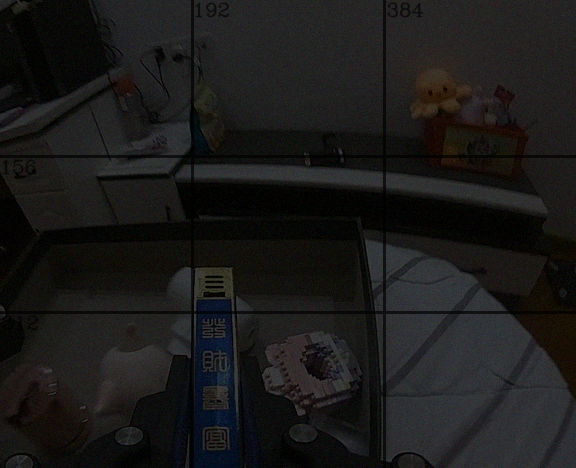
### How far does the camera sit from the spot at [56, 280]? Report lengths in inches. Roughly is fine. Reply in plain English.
11 in from the camera.

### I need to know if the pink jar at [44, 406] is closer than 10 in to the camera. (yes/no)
Yes.

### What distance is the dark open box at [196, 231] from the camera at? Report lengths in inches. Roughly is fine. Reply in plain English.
Maybe 11 in.

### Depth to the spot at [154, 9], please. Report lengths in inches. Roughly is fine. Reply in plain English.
Somewhere near 42 in.

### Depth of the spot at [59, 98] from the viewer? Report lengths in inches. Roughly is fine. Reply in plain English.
About 38 in from the camera.

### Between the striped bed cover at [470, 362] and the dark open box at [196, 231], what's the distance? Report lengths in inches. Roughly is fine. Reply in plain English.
Roughly 9 in in a straight line.

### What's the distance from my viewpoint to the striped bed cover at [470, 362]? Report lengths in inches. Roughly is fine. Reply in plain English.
Depth: 9 in.

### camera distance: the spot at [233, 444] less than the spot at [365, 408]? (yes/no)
Yes.

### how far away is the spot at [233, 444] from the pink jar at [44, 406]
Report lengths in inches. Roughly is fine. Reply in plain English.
5 in

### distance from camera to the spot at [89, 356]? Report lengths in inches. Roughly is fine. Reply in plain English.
I'd say 9 in.

